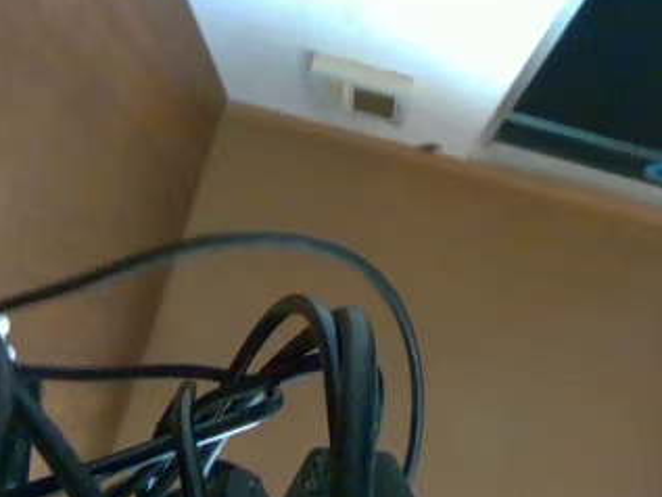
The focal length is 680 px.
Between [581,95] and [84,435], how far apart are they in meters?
0.698

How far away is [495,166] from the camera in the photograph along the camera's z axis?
971 mm

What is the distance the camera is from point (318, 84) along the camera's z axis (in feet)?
2.715

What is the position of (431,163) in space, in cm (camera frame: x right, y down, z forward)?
(14.6, -12.2, 97.7)

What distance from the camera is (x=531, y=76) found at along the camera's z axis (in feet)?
2.396

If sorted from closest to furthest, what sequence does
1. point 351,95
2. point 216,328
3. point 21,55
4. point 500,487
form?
point 21,55
point 351,95
point 500,487
point 216,328

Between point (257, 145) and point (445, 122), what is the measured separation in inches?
11.20

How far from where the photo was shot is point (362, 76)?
2.588ft

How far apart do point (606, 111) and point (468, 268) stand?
277 mm

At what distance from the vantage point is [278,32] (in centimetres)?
75.7

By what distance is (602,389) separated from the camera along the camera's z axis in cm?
89.7

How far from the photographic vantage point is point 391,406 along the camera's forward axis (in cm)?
91.3

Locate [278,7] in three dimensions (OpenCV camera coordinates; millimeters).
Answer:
(-53, -250, 704)

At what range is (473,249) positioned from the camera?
94.8 centimetres

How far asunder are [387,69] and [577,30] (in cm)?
21.5

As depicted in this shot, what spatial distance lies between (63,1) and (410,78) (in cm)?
39.5

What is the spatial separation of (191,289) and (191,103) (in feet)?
0.865

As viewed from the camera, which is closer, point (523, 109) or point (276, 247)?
point (523, 109)

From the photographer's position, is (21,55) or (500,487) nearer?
(21,55)

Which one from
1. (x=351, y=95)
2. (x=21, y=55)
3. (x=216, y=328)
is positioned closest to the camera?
(x=21, y=55)

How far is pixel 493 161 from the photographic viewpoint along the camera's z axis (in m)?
0.973

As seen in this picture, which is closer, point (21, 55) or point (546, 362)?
point (21, 55)

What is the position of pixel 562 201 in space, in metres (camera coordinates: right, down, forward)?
(0.332, -0.067, 0.955)
